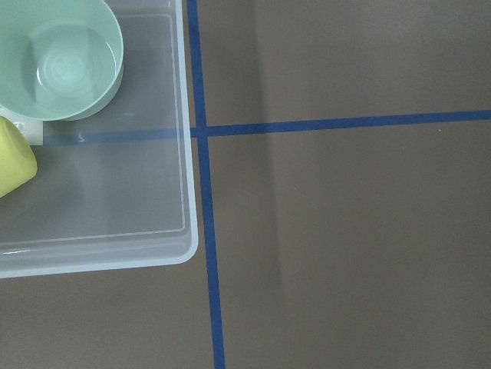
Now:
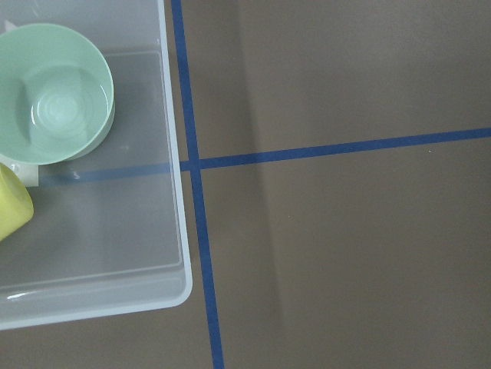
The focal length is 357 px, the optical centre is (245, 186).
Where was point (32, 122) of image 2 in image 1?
[38, 80]
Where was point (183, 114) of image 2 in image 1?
[192, 79]
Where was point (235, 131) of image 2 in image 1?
[244, 100]
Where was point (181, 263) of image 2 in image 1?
[185, 227]
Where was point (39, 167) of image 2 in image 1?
[44, 124]
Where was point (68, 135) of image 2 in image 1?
[75, 95]
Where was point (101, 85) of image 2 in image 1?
[110, 46]
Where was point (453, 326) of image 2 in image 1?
[449, 303]
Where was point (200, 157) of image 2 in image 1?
[208, 124]
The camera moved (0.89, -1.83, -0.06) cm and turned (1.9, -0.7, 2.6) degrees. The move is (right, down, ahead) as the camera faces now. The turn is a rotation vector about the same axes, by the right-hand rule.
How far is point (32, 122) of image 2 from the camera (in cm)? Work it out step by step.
In image 1: (38, 80)
Lens distortion: small
Without the rotation = (38, 80) rotated by (-1.9, 0.7, -2.6) degrees = (41, 103)
Shift in y = 103 - 122 = -19 px
Pixels from centre = 103 - 186 = -83 px
Depth = (focal length × move down - pixels from centre × move ahead) / shift = (357 × (-1.83) - (-83) × (-0.06)) / (-19) = (-653.31 - 4.98) / (-19) = -658.29 / (-19) = 34.6 cm
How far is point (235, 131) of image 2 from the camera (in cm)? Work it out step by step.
In image 1: (244, 100)
Lens distortion: small
Without the rotation = (244, 100) rotated by (-1.9, 0.7, -2.6) degrees = (245, 112)
Shift in y = 112 - 131 = -19 px
Pixels from centre = 112 - 186 = -74 px
Depth = (focal length × move down - pixels from centre × move ahead) / shift = (357 × (-1.83) - (-74) × (-0.06)) / (-19) = (-653.31 - 4.44) / (-19) = -657.75 / (-19) = 34.6 cm
